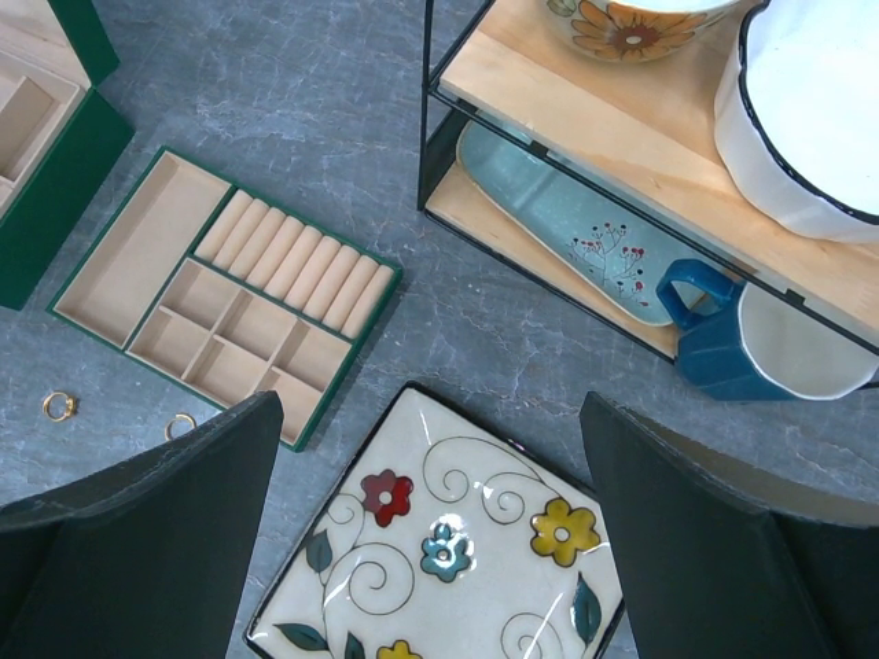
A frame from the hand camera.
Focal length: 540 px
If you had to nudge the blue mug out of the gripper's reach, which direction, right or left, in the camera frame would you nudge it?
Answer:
right
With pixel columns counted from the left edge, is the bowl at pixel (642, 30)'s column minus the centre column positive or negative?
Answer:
positive
